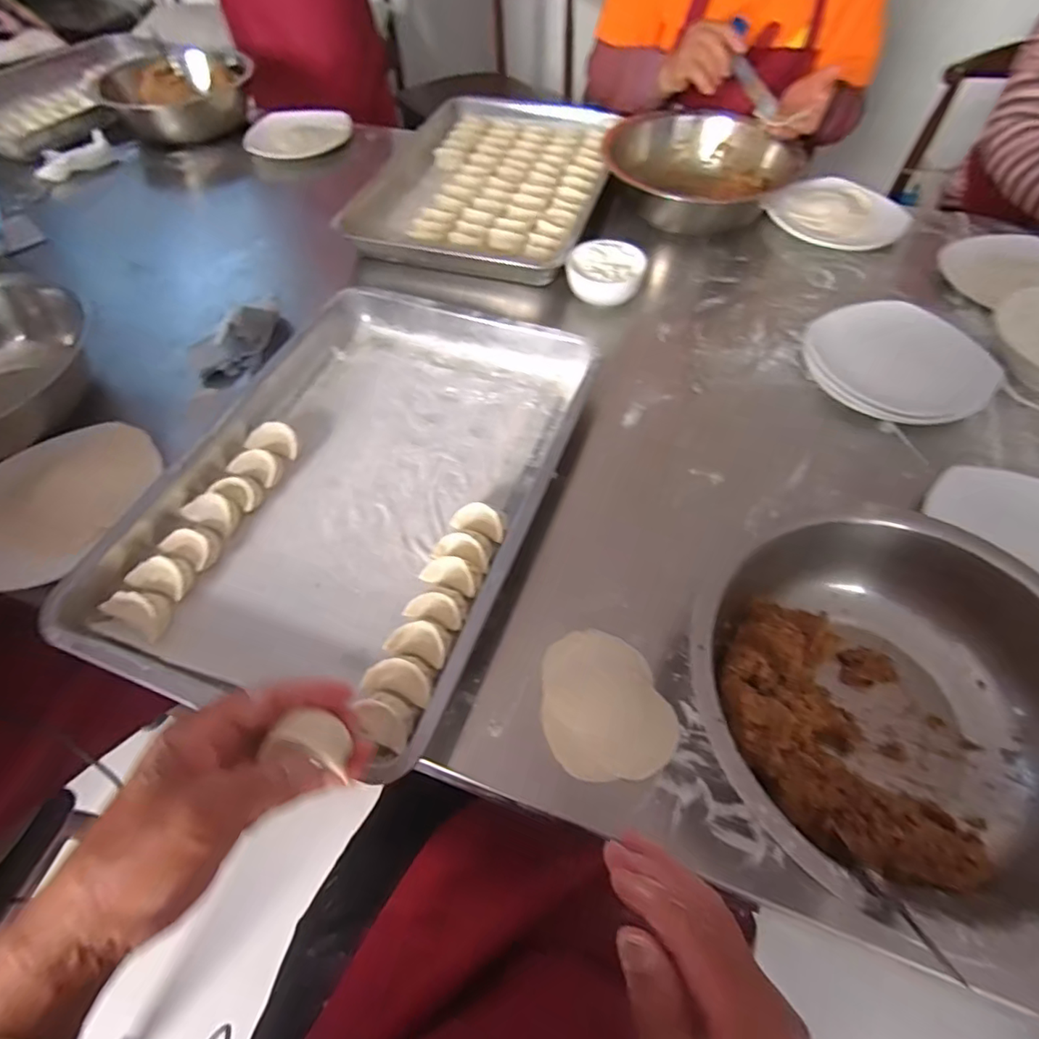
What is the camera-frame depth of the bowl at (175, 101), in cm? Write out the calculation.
Edge pixels: (86, 90), (248, 101)
Physical size across the line of sight ≈ 30.9 cm
Size in pixels = sqrt((248 - 86)^2 + (101 - 90)^2) = 162 px
Focal length ≈ 550 px
Depth = focal length * physical size / size in pixels = 550 * 30.9 / 162 = 104.9 cm
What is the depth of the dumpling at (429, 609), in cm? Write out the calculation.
Edge pixels: (408, 602), (463, 619)
Physical size across the line of sight ≈ 4.9 cm
Size in pixels = sqrt((463 - 408)^2 + (619 - 602)^2) = 58 px
Depth = focal length * physical size / size in pixels = 550 * 4.9 / 58 = 46.5 cm
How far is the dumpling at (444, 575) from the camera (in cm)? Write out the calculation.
Edge pixels: (423, 568), (478, 587)
Physical size across the line of sight ≈ 5.1 cm
Size in pixels = sqrt((478 - 423)^2 + (587 - 568)^2) = 58 px
Depth = focal length * physical size / size in pixels = 550 * 5.1 / 58 = 48.4 cm
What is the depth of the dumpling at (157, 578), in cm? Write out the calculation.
Edge pixels: (134, 568), (190, 586)
Physical size across the line of sight ≈ 5.3 cm
Size in pixels = sqrt((190 - 134)^2 + (586 - 568)^2) = 59 px
Depth = focal length * physical size / size in pixels = 550 * 5.3 / 59 = 49.4 cm
